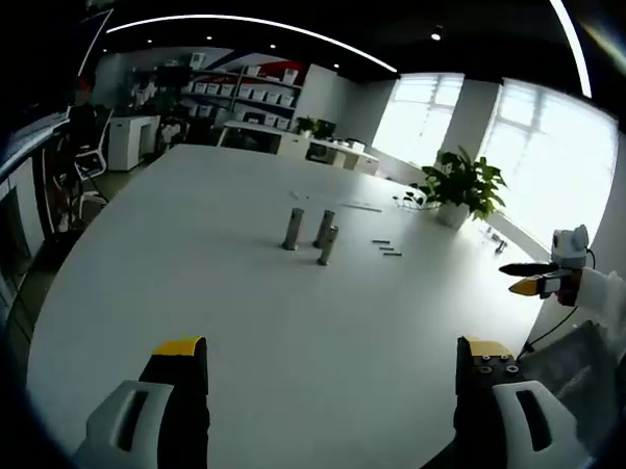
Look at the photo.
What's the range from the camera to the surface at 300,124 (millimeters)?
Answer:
3305 mm.
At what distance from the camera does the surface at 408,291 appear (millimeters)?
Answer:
Its depth is about 336 mm.
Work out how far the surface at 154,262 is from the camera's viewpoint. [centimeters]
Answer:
Looks like 23.3 cm.
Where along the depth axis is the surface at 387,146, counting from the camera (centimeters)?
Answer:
It's about 387.9 cm away.
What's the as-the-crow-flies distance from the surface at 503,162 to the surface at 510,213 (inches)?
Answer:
roughly 24.9 in
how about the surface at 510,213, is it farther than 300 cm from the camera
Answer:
No
